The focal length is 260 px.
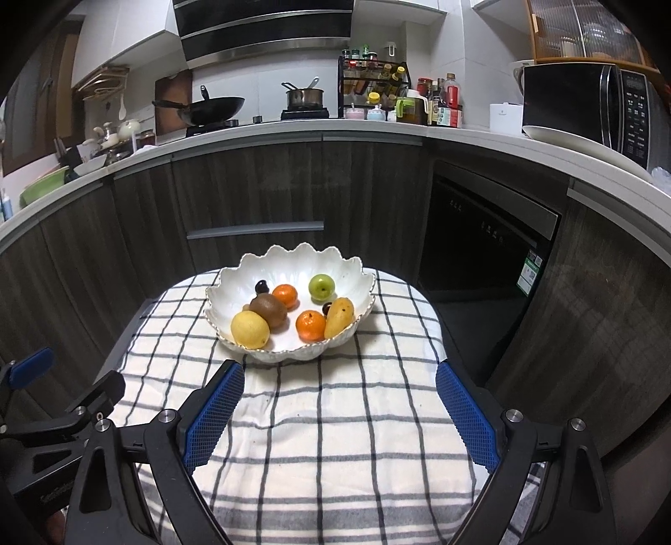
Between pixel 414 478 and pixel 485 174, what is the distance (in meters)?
0.642

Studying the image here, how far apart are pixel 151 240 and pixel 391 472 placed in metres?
1.218

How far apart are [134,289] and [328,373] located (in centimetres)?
121.3

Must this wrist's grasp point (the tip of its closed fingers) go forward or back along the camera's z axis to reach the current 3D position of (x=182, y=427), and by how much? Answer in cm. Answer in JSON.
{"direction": "back", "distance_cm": 6.7}

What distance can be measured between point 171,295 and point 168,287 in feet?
2.430

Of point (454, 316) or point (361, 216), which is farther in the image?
point (361, 216)

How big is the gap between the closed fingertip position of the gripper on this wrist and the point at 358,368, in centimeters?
24.8

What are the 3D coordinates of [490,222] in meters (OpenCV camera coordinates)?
(0.363, -0.162, 0.533)

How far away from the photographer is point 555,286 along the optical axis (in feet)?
1.109

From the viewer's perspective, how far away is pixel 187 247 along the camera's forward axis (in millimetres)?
974

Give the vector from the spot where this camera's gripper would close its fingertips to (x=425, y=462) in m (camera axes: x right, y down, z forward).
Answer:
(0.098, 0.164, 0.109)

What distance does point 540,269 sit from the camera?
14.80 inches

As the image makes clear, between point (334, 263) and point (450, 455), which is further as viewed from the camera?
point (334, 263)

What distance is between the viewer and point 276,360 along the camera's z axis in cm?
32.9

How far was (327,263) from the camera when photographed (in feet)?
1.694

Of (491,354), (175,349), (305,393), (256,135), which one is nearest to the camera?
(305,393)

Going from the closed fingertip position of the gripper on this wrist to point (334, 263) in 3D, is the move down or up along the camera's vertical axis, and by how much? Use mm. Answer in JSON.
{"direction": "up", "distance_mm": 87}

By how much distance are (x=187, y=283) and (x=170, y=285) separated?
27.84 inches

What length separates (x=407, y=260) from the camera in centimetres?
108.0

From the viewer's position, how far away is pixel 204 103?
29.65 inches

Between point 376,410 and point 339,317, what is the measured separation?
0.460 feet

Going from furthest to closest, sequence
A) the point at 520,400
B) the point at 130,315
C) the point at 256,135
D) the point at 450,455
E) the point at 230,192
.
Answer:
the point at 130,315 → the point at 230,192 → the point at 256,135 → the point at 520,400 → the point at 450,455

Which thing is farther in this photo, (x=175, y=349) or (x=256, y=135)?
(x=256, y=135)

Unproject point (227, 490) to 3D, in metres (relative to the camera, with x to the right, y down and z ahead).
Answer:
(-0.125, 0.223, 0.202)

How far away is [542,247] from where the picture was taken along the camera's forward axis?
0.363m

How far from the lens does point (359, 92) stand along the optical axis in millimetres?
1045

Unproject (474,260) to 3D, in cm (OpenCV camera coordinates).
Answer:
(36.6, -7.9, 63.0)
